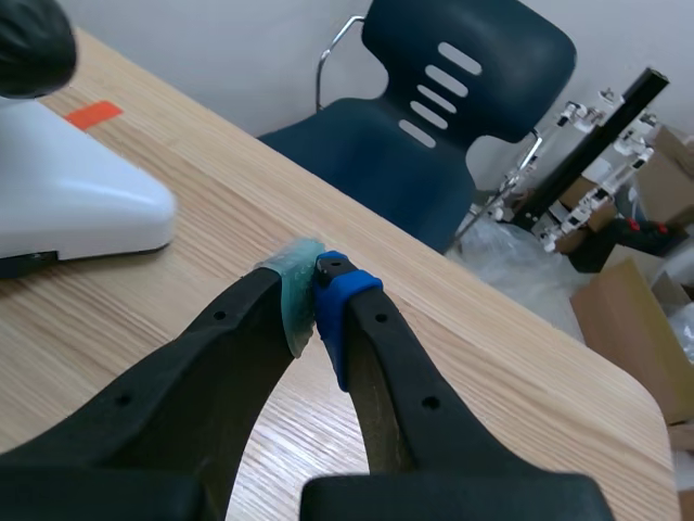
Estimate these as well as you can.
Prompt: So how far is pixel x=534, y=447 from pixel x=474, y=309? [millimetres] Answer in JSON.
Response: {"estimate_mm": 114}

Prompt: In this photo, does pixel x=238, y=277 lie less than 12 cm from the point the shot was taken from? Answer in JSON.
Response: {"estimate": false}

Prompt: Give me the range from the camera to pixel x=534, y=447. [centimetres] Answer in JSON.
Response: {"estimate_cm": 29.9}

